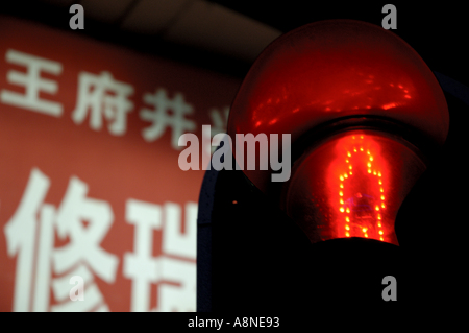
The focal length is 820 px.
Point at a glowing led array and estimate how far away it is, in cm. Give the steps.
Location: (343, 185)
Endpoints: (354, 136), (366, 237)
Size in the image = sqrt((366 - 354)^2 + (237 - 136)^2) = 102 px
True size: about 15.3 cm
Distance = focal length * true size / size in the image = 820 * 15.3 / 102 = 123.0 cm
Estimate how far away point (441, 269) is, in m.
1.16
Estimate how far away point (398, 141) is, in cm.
121.1
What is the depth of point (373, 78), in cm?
117.1
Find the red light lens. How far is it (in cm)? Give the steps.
Location: (352, 186)
Endpoints: (289, 215), (418, 157)
Size in the image = sqrt((418 - 289)^2 + (215 - 157)^2) = 141 px
True size: about 21.1 cm
Distance = focal length * true size / size in the image = 820 * 21.1 / 141 = 122.7 cm
